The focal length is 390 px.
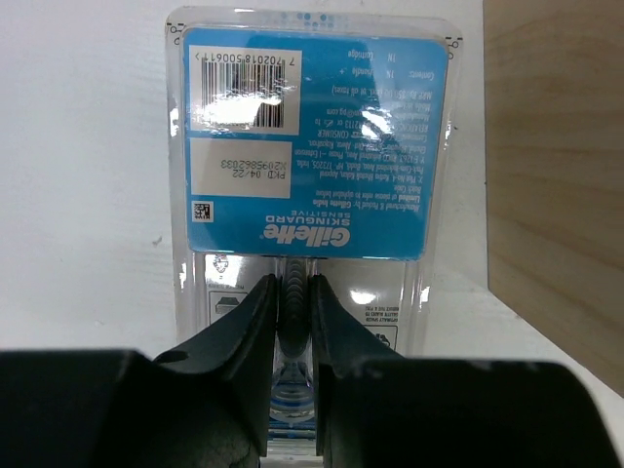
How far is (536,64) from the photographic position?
11.3 cm

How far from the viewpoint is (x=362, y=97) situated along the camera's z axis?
11.6 cm

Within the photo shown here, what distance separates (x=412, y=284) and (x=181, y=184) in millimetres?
100

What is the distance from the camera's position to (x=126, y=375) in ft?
0.11

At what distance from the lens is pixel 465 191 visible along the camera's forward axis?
6.12 inches

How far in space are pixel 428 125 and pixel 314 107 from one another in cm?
3.6

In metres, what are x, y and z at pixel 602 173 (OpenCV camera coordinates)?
(0.073, -0.016, 0.095)

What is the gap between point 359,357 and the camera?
2.92 inches

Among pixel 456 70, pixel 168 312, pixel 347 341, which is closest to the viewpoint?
pixel 347 341

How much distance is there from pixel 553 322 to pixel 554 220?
0.112 ft

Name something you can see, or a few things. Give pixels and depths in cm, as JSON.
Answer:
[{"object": "blister pack", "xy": [312, 145], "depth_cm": 11.9}]

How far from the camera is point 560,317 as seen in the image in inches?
4.69

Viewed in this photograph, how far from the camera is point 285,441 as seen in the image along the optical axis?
14.9cm

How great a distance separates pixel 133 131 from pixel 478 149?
0.13m

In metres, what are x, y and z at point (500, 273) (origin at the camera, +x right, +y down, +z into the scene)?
(0.077, 0.014, 0.154)

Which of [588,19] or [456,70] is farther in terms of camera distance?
[456,70]

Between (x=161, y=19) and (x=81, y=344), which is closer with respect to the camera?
(x=161, y=19)

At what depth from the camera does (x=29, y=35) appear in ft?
0.43
